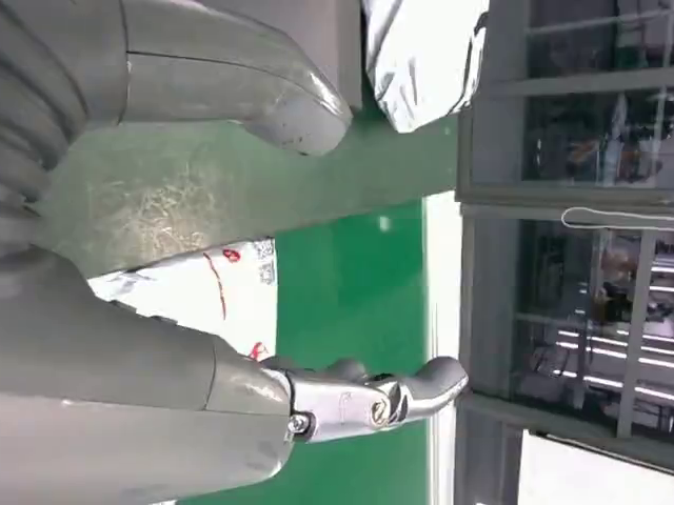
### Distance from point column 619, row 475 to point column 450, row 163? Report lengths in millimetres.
Somewhere around 1973 millimetres.

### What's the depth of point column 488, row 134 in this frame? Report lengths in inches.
I'd say 94.4 inches.

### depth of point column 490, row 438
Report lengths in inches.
It's roughly 95.6 inches from the lens.

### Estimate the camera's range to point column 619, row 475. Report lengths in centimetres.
Roughly 197.8 centimetres from the viewpoint.

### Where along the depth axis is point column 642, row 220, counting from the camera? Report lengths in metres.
That's 1.967 metres.

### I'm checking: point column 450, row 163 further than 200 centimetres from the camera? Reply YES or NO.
NO

